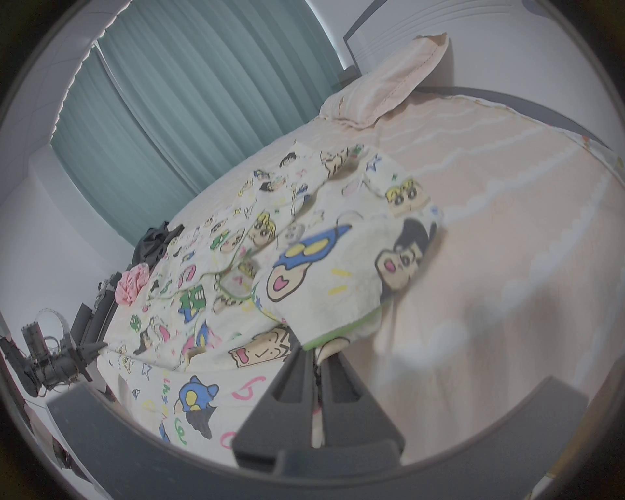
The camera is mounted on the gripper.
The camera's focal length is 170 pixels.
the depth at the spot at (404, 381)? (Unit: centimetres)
Estimated at 6.8 centimetres.
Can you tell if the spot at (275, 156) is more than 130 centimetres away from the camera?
no
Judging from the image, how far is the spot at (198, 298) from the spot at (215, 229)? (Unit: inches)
approx 7.8 inches
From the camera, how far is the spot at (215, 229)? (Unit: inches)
That's 13.3 inches.
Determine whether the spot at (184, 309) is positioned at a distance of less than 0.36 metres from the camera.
yes
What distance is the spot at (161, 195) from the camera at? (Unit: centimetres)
Depth: 140.0 centimetres.
